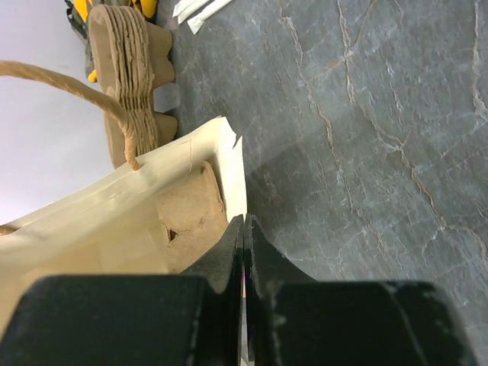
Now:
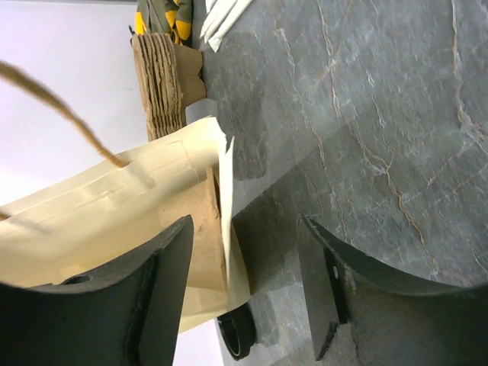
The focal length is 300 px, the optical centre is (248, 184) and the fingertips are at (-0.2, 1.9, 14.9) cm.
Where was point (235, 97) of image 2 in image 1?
[219, 81]
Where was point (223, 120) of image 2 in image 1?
[198, 104]
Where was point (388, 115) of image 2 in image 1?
[406, 101]
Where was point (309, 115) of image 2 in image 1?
[316, 100]
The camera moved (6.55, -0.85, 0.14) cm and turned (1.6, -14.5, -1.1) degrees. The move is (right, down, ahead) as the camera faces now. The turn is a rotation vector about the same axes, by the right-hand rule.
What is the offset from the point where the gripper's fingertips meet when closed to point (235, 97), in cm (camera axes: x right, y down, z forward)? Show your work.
Match in image 1: (219, 81)
Lens distortion: small
Without the rotation = (219, 81) rotated by (-1.6, 14.5, 1.1) degrees = (297, 90)
Parallax in x = 297 - 235 = 62 px
Pixels from centre = 297 - 248 = 49 px
Depth = (focal length · move right - pixels from centre · move ahead) / parallax = (300 · 6.55 - 49 · 0.14) / 62 = (1965 - 6.86) / 62 = 1958.14 / 62 = 31.6 cm
Right of the camera = (x - centre x) · depth / focal length = (235 - 248) · 31.6 / 300 = -1.4 cm
Down from the camera = (y - centre y) · depth / focal length = (97 - 184) · 31.6 / 300 = -9.2 cm
Offset = (right, down, depth) - fingertips = (-1.4, -9.2, 31.6) - (-0.2, 1.9, 14.9) = (-1.2, -11.1, 16.7) cm
If I closed now, would that point be between the fingertips? no
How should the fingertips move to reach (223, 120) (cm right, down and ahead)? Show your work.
Match in image 1: (198, 104)
Lens distortion: small
Without the rotation = (198, 104) rotated by (-1.6, 14.5, 1.1) degrees = (276, 113)
Parallax in x = 276 - 223 = 53 px
Pixels from centre = 276 - 248 = 28 px
Depth = (focal length · move right - pixels from centre · move ahead) / parallax = (300 · 6.55 - 28 · 0.14) / 53 = (1965 - 3.92) / 53 = 1961.08 / 53 = 37.0 cm
Right of the camera = (x - centre x) · depth / focal length = (223 - 248) · 37.0 / 300 = -3.1 cm
Down from the camera = (y - centre y) · depth / focal length = (120 - 184) · 37.0 / 300 = -7.9 cm
Offset = (right, down, depth) - fingertips = (-3.1, -7.9, 37.0) - (-0.2, 1.9, 14.9) = (-2.9, -9.8, 22.1) cm
If I closed now, would that point be between the fingertips? no
